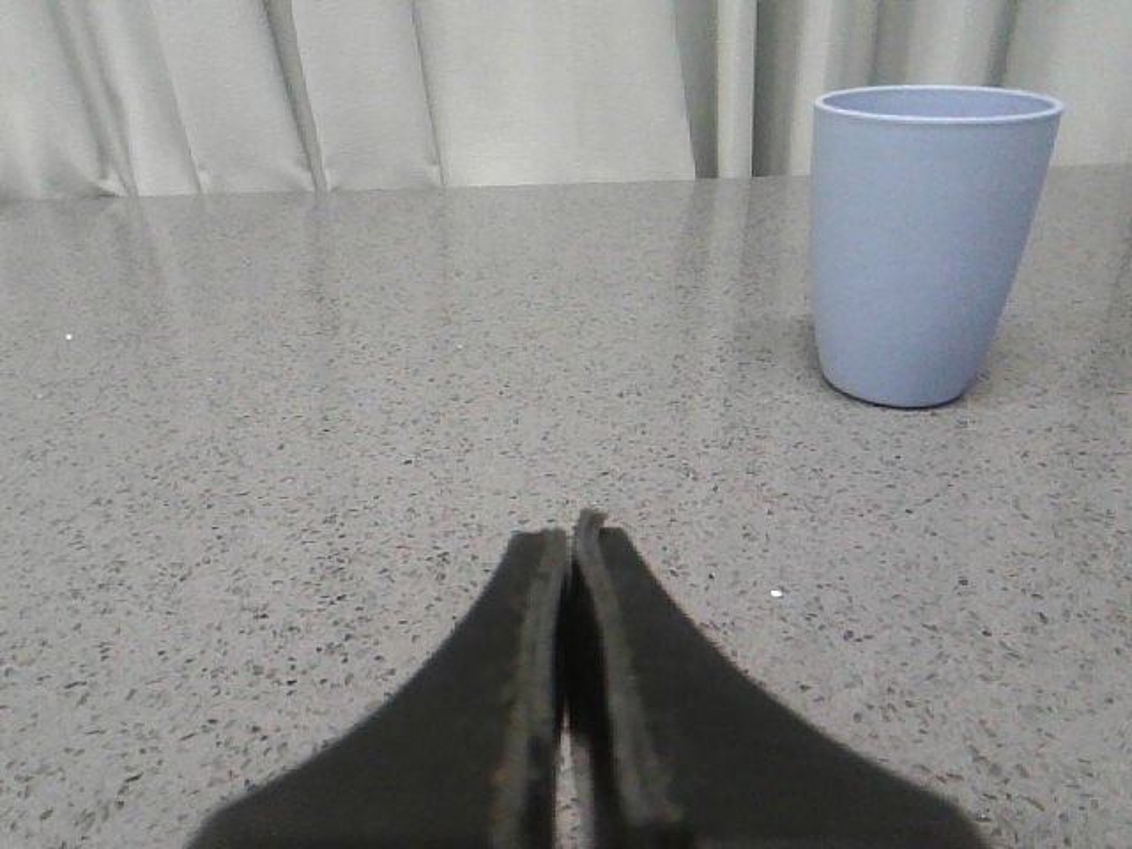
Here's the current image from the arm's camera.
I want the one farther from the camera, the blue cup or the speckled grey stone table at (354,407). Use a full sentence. In terms of distance to the camera, between the blue cup and the speckled grey stone table the larger belongs to the speckled grey stone table.
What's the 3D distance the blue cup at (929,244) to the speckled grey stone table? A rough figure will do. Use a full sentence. From the blue cup to the speckled grey stone table it is 212 mm.
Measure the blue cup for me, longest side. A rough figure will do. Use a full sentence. In the real world, the longest dimension of the blue cup is about 121 mm.
